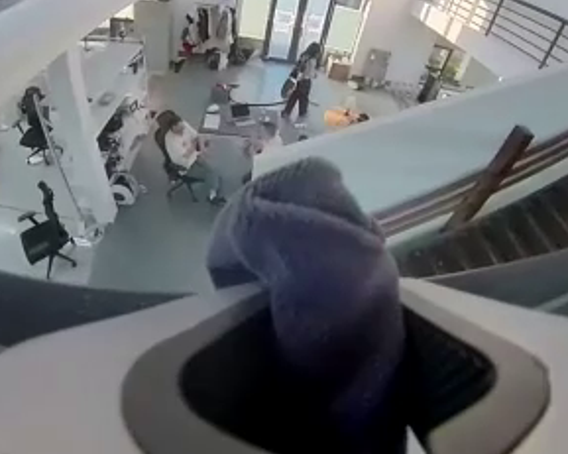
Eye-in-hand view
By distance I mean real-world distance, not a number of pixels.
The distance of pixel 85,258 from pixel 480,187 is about 3.54 meters.
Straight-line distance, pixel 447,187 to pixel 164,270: 2.54 meters.
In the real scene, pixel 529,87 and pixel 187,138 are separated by 2.90 meters, point to point.
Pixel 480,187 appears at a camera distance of 1.86 meters.
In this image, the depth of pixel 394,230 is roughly 2.19 meters.
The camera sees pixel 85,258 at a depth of 2.80 meters.
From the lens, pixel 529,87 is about 1.27 meters away.
